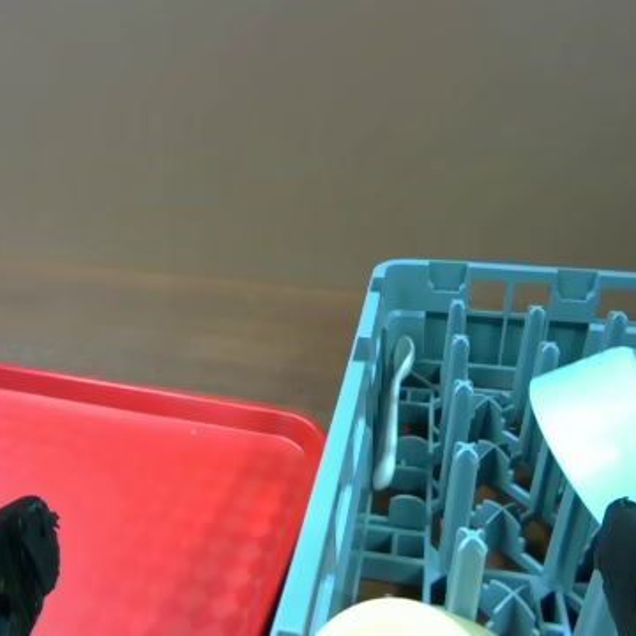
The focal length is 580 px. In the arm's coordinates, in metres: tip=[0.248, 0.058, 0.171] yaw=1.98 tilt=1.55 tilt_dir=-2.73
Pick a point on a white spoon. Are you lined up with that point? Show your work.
White spoon: pixel (389, 416)
Going straight down, the gripper lands: below the image
Gap right in the image ≈ 0.040 m
Gap up in the image ≈ 0.240 m
Image right, in the arm's axes = (cos(yaw), sin(yaw)) = (cos(1.98), sin(1.98)) = (-0.398, 0.917)
Image up, in the arm's axes = (-sin(yaw), cos(yaw)) = (-0.917, -0.398)
Move = gap right × image right + gap up × image up = 0.040 × (-0.398, 0.917) + 0.240 × (-0.917, -0.398) = (-0.236, -0.059) m
New position = tip + move = (0.248, 0.058) + (-0.236, -0.059) = (0.012, -0.001) m
Distance to move = √((-0.236)² + (-0.059)²) = 0.243 m
Lined up (within 0.02 m)? 0.243 ≥ 0.02, so no
